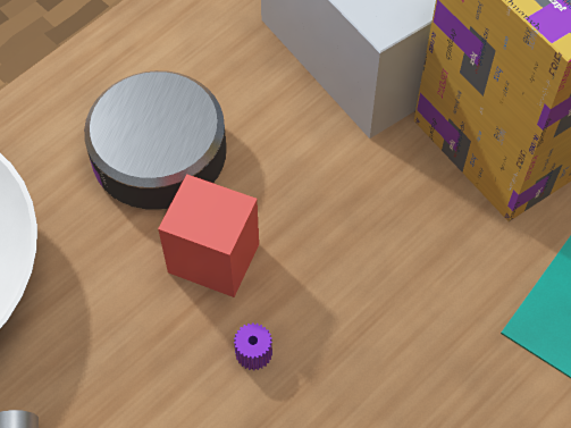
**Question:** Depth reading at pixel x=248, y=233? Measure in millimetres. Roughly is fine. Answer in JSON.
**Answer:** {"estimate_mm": 590}

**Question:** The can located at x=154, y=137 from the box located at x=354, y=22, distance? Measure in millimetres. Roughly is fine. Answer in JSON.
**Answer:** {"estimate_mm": 135}

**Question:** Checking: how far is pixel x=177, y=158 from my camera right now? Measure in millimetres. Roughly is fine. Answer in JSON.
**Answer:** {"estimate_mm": 618}

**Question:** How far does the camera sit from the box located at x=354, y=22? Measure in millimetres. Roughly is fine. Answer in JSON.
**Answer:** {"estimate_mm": 601}

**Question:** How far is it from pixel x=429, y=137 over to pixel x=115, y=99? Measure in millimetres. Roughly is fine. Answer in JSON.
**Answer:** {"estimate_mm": 197}

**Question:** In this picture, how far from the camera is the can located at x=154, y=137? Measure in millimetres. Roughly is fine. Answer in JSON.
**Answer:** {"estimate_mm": 625}

